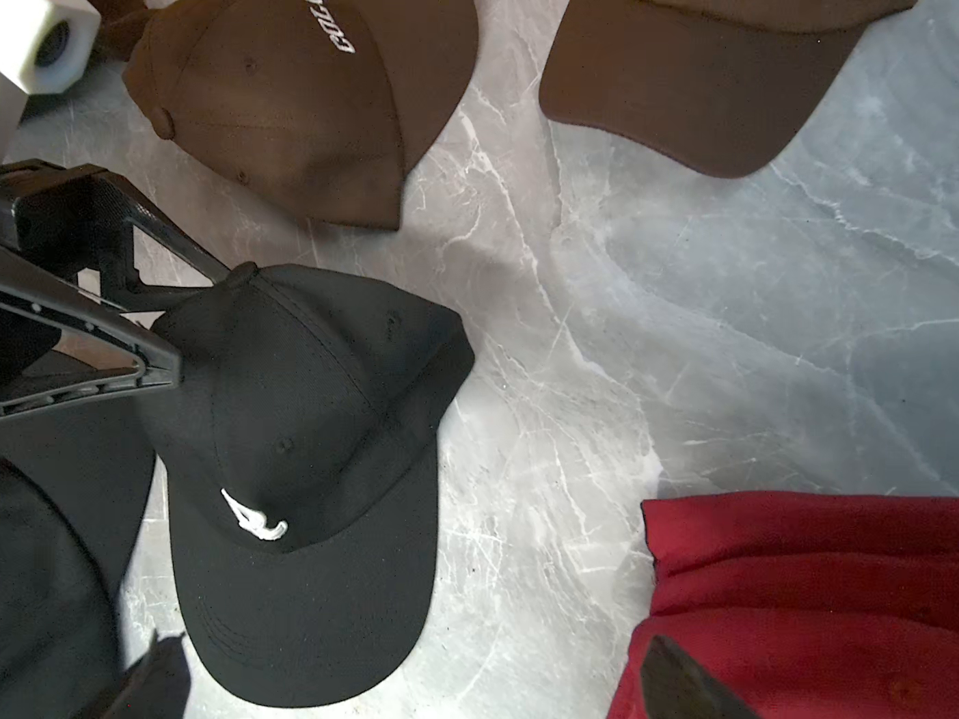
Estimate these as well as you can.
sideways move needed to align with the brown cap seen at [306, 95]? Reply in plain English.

It's 0.064 m to the left.

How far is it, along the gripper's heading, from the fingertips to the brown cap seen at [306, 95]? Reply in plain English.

0.249 m in the pointing direction.

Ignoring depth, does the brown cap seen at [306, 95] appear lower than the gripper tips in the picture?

No.

